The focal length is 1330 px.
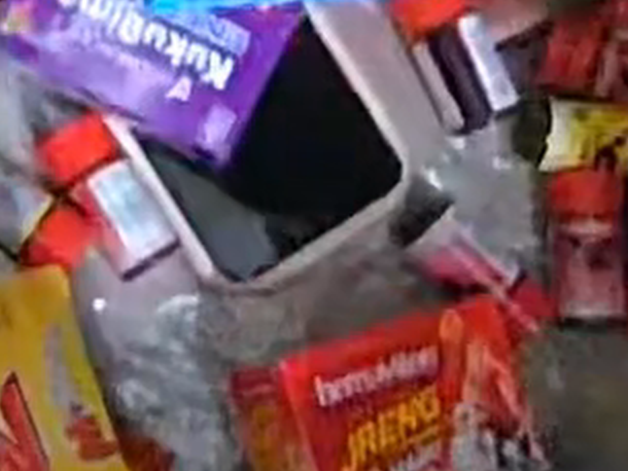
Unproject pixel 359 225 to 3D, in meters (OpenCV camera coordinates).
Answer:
(0.014, -0.003, 0.453)

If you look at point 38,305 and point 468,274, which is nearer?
point 38,305

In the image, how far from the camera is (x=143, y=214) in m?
0.42

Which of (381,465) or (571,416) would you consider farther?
(571,416)

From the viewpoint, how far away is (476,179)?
1.581 feet

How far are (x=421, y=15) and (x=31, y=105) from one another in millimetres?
133

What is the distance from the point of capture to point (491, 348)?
43.4 cm

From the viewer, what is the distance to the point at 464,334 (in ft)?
1.41

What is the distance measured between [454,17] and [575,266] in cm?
9.3

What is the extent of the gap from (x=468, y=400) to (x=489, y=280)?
0.137ft

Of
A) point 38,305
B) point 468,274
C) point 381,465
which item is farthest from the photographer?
point 468,274

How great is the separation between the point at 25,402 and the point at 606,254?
0.21 meters

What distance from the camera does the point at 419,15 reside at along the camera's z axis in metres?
0.46

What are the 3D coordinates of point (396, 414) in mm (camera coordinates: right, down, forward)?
(25, 55, 412)

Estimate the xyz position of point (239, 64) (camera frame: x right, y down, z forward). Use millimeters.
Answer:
(-24, -53, 419)

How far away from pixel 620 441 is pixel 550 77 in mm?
123

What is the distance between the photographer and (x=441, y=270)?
44.9 centimetres

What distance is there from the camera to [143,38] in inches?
16.38

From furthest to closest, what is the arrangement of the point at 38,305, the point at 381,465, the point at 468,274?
the point at 468,274 → the point at 381,465 → the point at 38,305

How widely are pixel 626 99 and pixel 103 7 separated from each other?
176mm

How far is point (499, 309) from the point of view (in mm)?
440

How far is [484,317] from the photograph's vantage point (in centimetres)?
43.7
